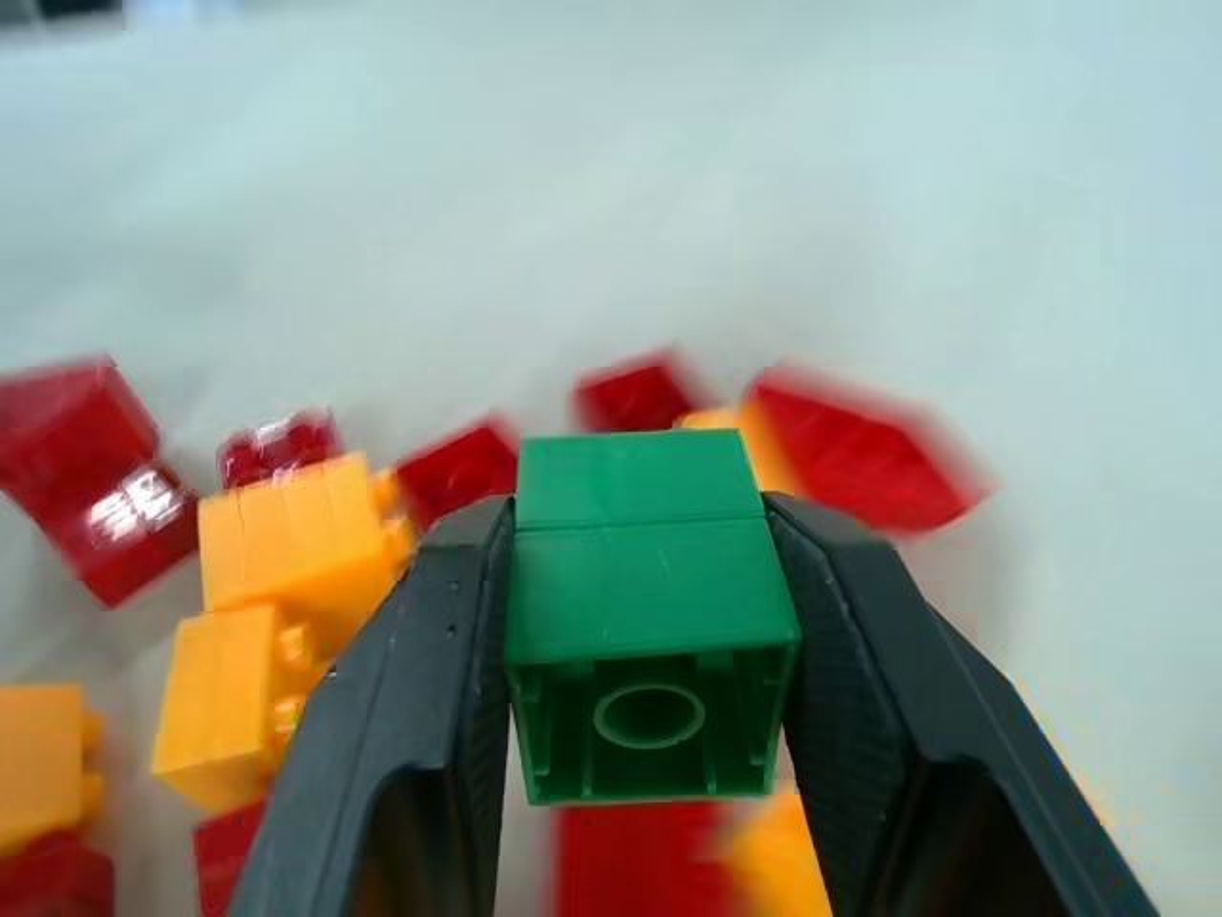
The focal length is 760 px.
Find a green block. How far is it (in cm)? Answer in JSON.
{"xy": [650, 612], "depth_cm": 7.8}
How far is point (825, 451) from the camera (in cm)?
16.9
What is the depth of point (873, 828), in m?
0.063
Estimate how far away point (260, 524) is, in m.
0.155
